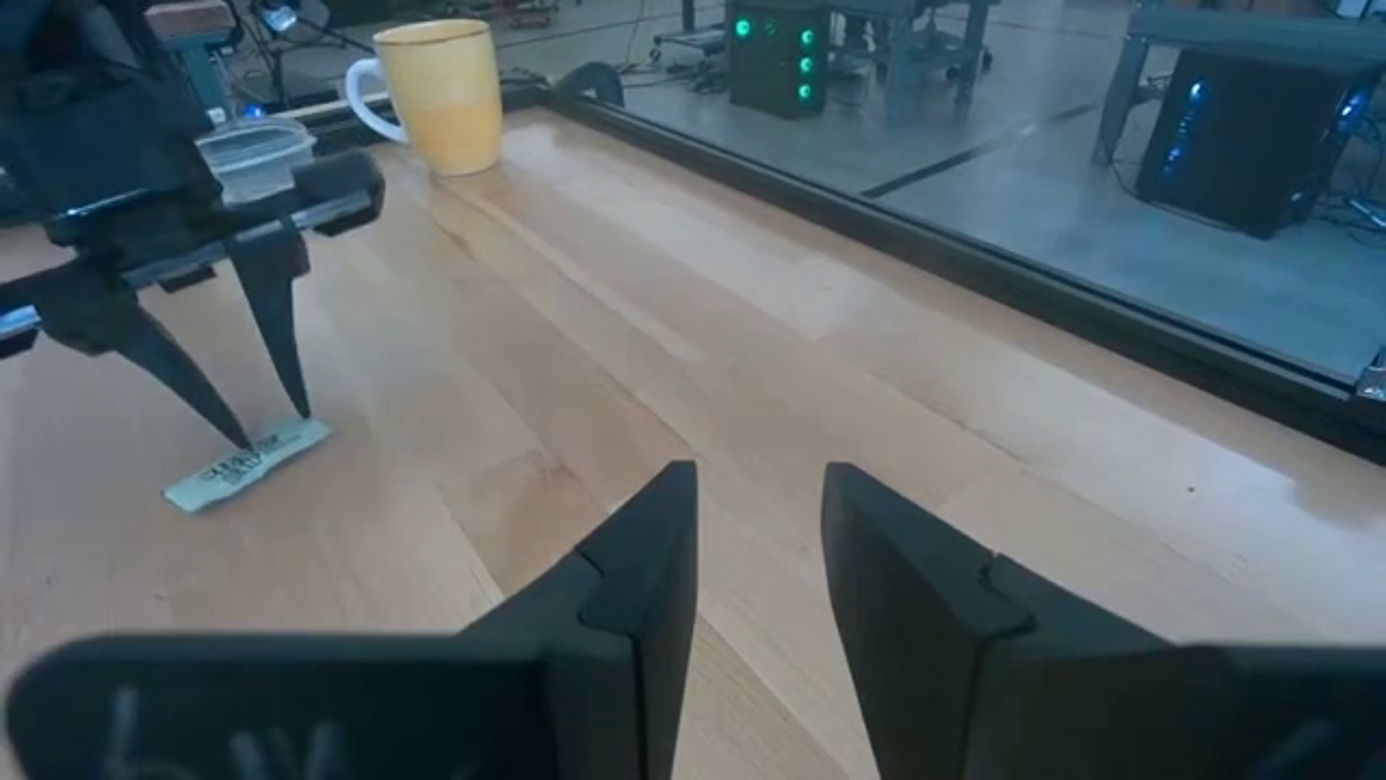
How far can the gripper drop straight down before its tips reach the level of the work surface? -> ~11.9 centimeters
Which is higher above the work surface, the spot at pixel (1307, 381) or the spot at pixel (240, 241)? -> the spot at pixel (240, 241)
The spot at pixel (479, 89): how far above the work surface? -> ~6.5 centimeters
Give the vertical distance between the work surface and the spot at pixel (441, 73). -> ~8.2 centimeters
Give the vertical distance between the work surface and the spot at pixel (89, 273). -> ~8.3 centimeters
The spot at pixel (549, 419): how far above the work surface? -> ~0.0 centimeters
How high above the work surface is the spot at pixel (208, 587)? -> ~0.0 centimeters
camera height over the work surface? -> ~20.0 centimeters
